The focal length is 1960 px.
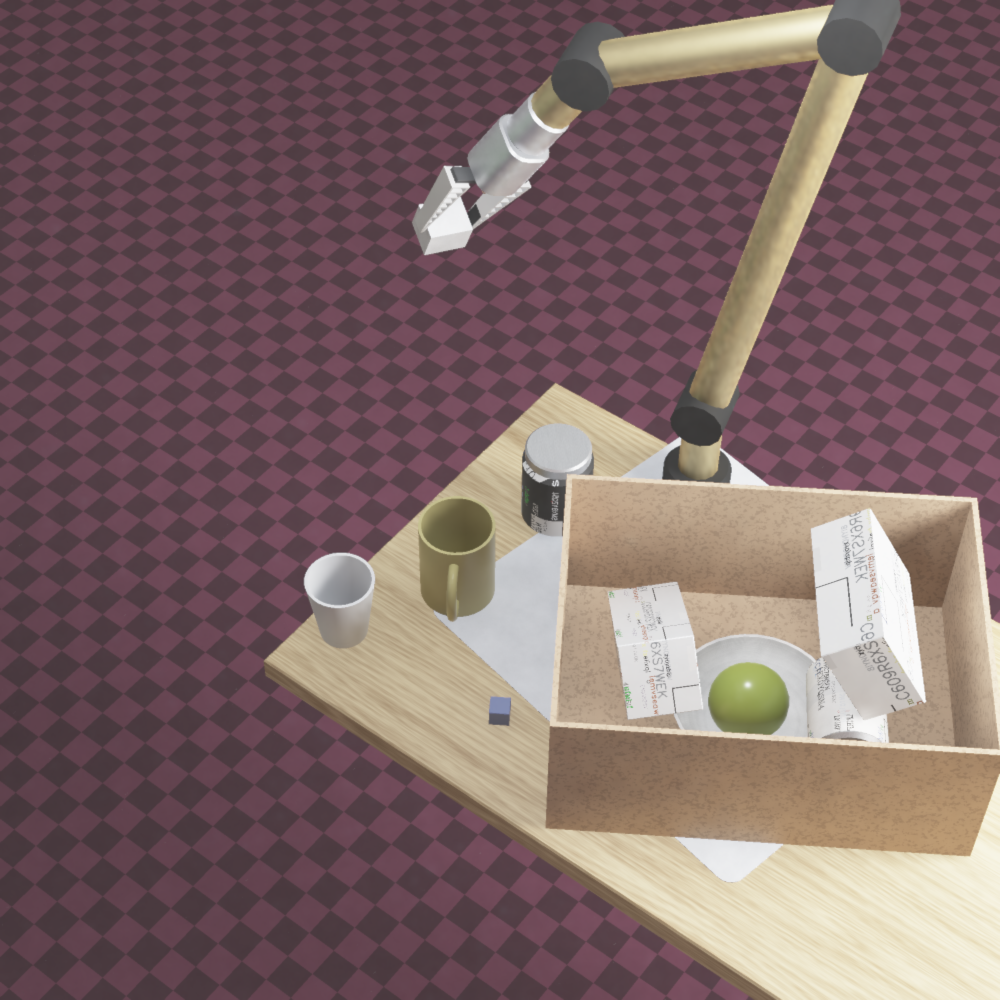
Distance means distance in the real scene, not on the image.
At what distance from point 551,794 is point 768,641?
0.296 metres

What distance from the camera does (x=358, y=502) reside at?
3.138 metres

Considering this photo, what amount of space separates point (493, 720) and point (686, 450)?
0.370 m

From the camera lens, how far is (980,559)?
186.1cm

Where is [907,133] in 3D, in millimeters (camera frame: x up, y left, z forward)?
(703, -782, 3764)

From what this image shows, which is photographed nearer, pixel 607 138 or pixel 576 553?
pixel 576 553

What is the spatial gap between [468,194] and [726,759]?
6.775 ft

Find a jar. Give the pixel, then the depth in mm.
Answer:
[550,474], 2023 mm

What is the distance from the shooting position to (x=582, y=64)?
5.803 ft

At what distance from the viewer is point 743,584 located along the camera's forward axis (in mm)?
2030

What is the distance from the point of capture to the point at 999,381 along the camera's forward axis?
130.89 inches

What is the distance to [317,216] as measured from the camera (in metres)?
3.595

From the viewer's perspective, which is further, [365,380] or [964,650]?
[365,380]

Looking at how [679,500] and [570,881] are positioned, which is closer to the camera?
[679,500]

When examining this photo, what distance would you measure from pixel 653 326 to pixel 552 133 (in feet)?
5.160

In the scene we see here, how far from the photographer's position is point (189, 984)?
2582 mm

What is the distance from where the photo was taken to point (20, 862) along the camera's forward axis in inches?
106.37

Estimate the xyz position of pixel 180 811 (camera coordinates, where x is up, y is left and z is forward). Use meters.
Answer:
(-0.438, 0.449, 2.757)

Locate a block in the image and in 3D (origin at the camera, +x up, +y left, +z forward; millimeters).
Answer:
(445, 230), at (273, 55, 1988)
